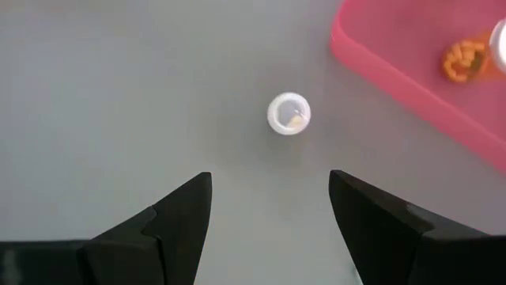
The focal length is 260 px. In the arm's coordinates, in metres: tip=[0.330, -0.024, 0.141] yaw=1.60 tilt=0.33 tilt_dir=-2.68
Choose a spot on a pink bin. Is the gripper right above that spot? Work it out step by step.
Pink bin: pixel (411, 67)
Going straight down, the gripper lands at: (284, 151)
Offset right in the picture ≈ 0.111 m
Offset up in the picture ≈ 0.075 m
Picture right, in the arm's axes = (cos(yaw), sin(yaw)) = (cos(1.60), sin(1.60)) = (-0.029, 1.000)
Picture up, in the arm's axes = (-sin(yaw), cos(yaw)) = (-1.000, -0.029)
Move = offset right × picture right + offset up × picture up = 0.111 × (-0.029, 1.000) + 0.075 × (-1.000, -0.029) = (-0.078, 0.109) m
New position = tip + move = (0.330, -0.024) + (-0.078, 0.109) = (0.252, 0.085) m
Length of the move = √((-0.078)² + 0.109²) = 0.134 m
Lined up (within 0.02 m)? 0.134 ≥ 0.02, so no
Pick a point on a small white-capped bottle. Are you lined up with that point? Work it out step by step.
Small white-capped bottle: pixel (288, 113)
Going straight down, the gripper lands at: (284, 151)
Offset right in the picture ≈ 0.004 m
Offset up in the picture ≈ 0.035 m
Picture right, in the arm's axes = (cos(yaw), sin(yaw)) = (cos(1.60), sin(1.60)) = (-0.029, 1.000)
Picture up, in the arm's axes = (-sin(yaw), cos(yaw)) = (-1.000, -0.029)
Move = offset right × picture right + offset up × picture up = 0.004 × (-0.029, 1.000) + 0.035 × (-1.000, -0.029) = (-0.035, 0.003) m
New position = tip + move = (0.330, -0.024) + (-0.035, 0.003) = (0.295, -0.021) m
Length of the move = √((-0.035)² + 0.003²) = 0.035 m
Lined up (within 0.02 m)? 0.035 ≥ 0.02, so no
